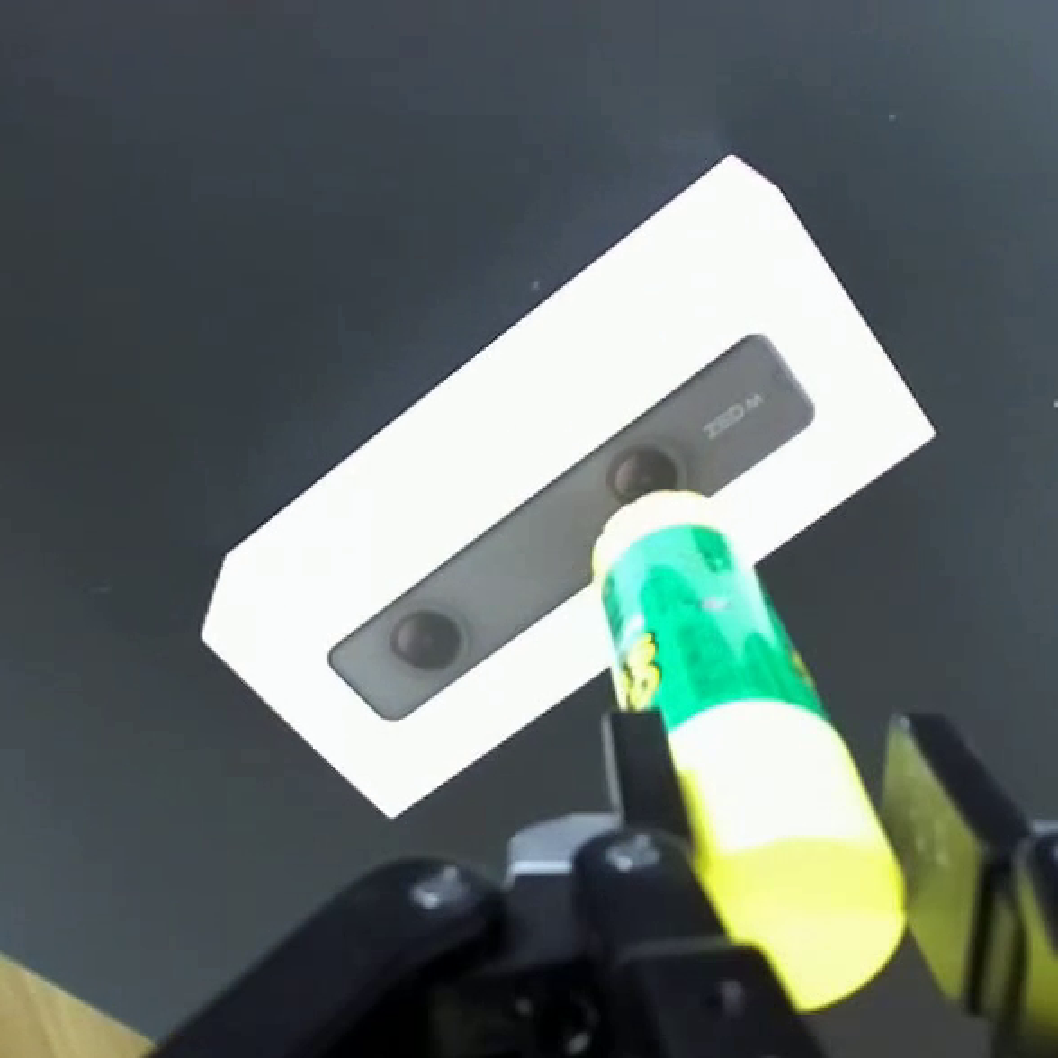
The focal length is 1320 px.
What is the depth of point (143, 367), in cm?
31.0
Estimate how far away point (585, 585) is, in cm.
29.3
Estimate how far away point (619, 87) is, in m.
0.289
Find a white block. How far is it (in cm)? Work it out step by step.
Pixel: (488, 448)
Edge pixels: (261, 699), (843, 288)
Size in the image = √((843 − 261)² + (699 − 288)²) = 712 px
Real size ≈ 15.3 cm
Distance = focal length × real size ÷ size in the image = 1320 × 15.3 ÷ 712 = 28.4 cm
